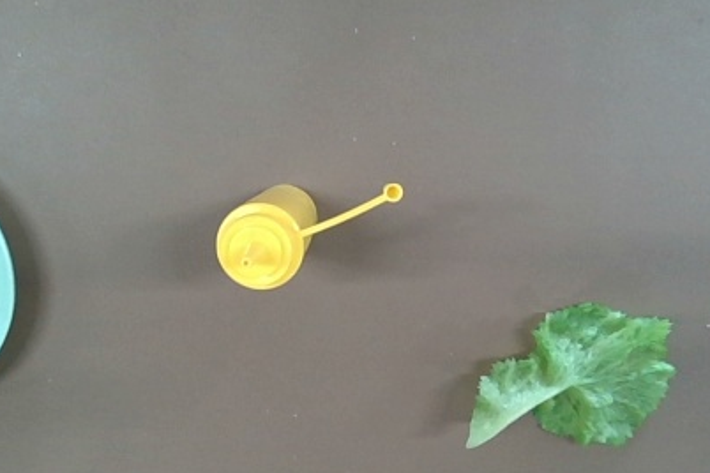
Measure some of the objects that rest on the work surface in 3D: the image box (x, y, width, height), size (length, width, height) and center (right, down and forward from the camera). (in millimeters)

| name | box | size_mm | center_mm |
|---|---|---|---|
| yellow squeeze bottle | [217, 184, 186, 105] | [102, 44, 149] | [-25, -19, 429] |
| green lettuce leaf | [466, 304, 209, 144] | [147, 103, 41] | [163, 105, 506] |

